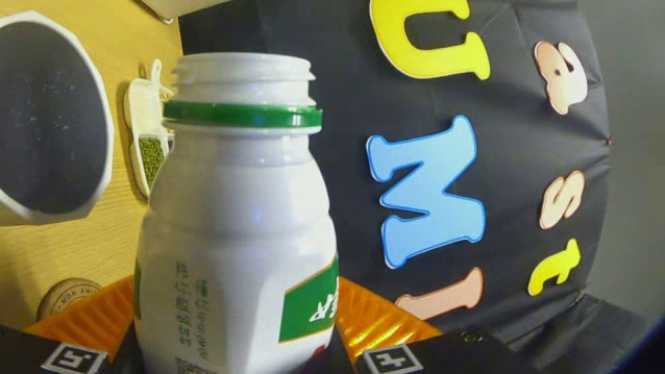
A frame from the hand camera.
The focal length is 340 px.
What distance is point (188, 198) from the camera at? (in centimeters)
About 7.3 centimeters.
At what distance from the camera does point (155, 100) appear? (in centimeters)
About 36.1 centimeters.
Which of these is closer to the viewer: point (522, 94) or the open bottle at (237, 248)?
The open bottle at (237, 248).
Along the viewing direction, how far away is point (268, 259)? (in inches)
About 3.0 inches.
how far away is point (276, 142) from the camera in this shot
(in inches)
About 3.0 inches.
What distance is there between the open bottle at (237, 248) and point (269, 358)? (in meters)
About 0.040 meters.
